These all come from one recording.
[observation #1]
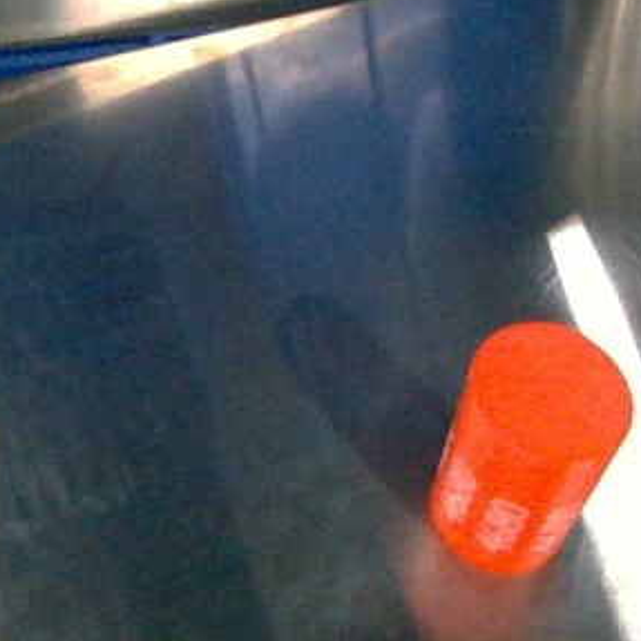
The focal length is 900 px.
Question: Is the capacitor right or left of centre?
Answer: Right.

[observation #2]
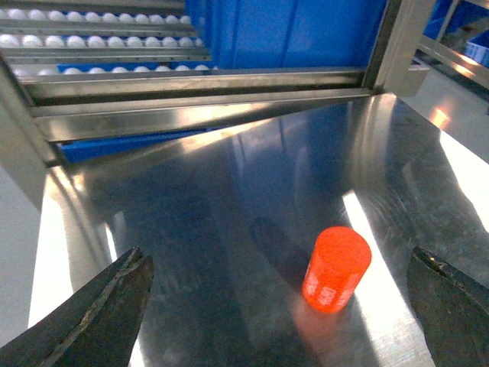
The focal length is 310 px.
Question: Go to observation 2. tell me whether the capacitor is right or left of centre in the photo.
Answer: Right.

